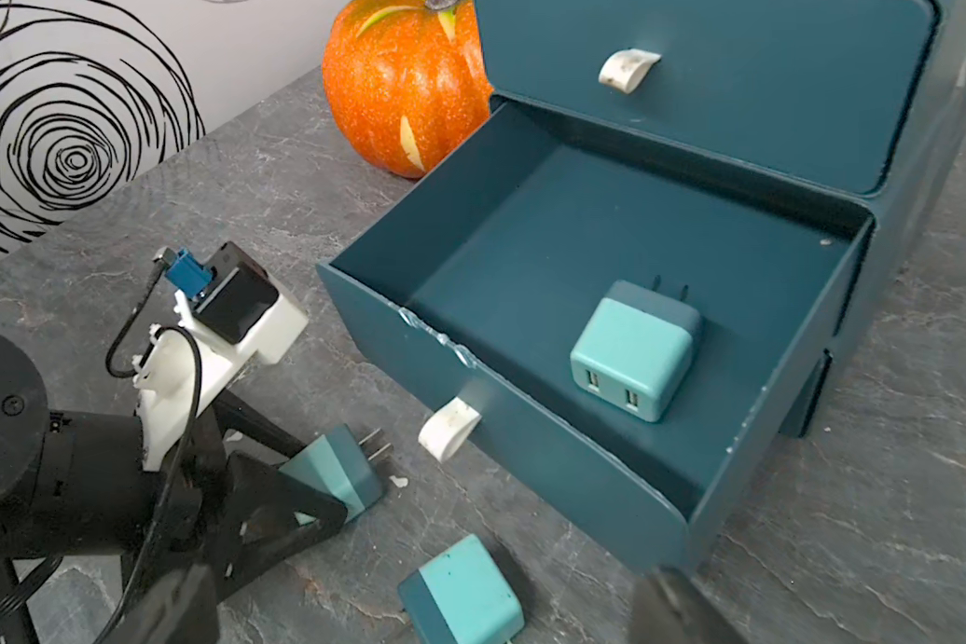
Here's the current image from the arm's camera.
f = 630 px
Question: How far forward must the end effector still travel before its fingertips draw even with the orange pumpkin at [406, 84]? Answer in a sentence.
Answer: Along the tool axis, the orange pumpkin at [406, 84] sits beyond the tool tip by 41.0cm.

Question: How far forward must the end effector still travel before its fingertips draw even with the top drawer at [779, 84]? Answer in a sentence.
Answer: Along the tool axis, the top drawer at [779, 84] sits beyond the tool tip by 16.5cm.

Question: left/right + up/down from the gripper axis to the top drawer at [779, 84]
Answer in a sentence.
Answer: To center the top drawer at [779, 84] on the tool axis, the gripper moves 12.7cm to the right and 3.5cm up.

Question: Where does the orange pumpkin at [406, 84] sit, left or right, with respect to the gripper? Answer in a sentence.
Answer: To line up with the orange pumpkin at [406, 84], the gripper must shift left.

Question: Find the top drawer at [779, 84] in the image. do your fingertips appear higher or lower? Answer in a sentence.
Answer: The fingertips are lower in the image.

